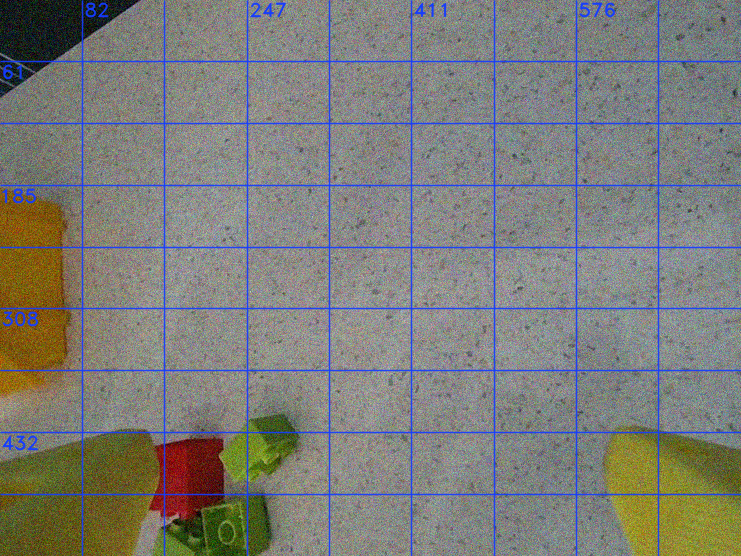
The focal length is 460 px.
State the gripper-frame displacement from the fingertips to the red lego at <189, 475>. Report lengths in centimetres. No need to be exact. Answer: Move the gripper 11 cm left, 15 cm down and 12 cm forward.
